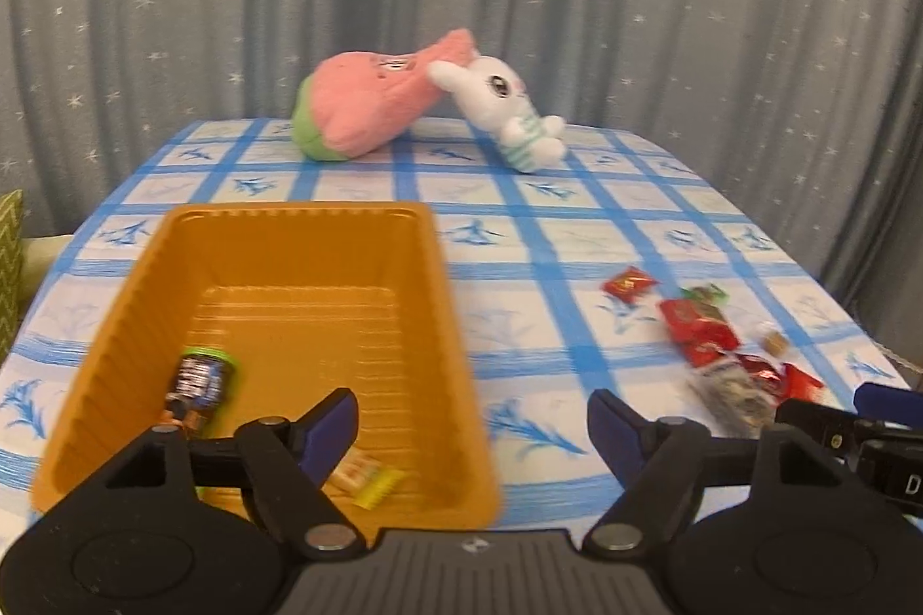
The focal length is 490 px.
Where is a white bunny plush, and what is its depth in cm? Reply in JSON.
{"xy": [488, 92], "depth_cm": 53.7}
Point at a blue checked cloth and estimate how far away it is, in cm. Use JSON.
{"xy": [528, 246], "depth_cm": 46.8}
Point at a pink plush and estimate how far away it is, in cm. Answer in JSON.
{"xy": [357, 101], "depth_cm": 52.2}
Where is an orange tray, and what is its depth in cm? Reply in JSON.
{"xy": [317, 297], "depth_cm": 37.4}
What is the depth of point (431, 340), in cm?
27.6
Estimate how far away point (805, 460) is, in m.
0.07
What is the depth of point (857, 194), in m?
1.07
